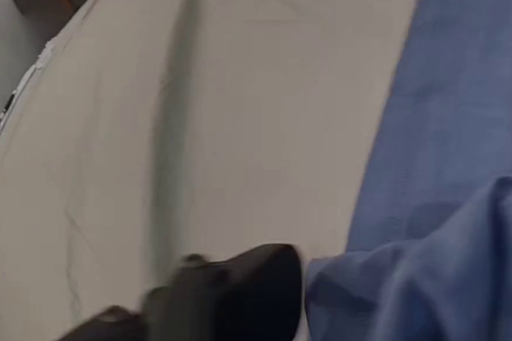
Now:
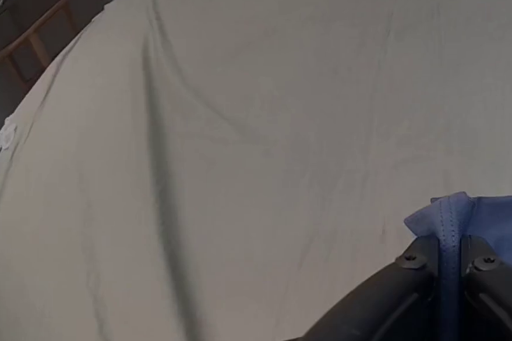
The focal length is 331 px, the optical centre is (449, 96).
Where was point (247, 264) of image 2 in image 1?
[271, 186]
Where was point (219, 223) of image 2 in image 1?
[241, 123]
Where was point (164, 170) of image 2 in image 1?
[187, 60]
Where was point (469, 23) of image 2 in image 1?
out of view
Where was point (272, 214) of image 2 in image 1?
[324, 111]
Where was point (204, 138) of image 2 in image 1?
[246, 20]
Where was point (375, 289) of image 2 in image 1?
on the gripper
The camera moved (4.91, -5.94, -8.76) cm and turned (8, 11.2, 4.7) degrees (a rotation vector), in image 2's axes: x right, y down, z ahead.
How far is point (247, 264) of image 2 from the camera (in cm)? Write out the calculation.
In image 1: (271, 186)
Lens distortion: too large to triangulate
Depth by eye ≈ 19.7 cm
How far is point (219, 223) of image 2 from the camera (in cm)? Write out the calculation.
In image 1: (241, 123)
Lens distortion: too large to triangulate
Depth by eye ≈ 21.9 cm
